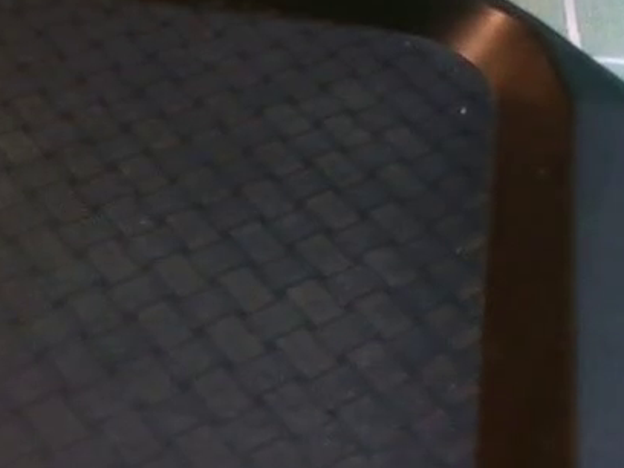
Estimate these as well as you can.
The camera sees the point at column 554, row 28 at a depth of 0.386 metres.
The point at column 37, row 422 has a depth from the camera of 0.260 metres.
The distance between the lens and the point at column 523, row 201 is 0.311 metres.
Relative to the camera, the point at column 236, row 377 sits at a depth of 0.274 metres.
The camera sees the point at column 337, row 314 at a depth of 0.291 metres.
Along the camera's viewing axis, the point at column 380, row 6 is 0.370 metres out.
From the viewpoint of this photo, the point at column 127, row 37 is 0.351 metres away.
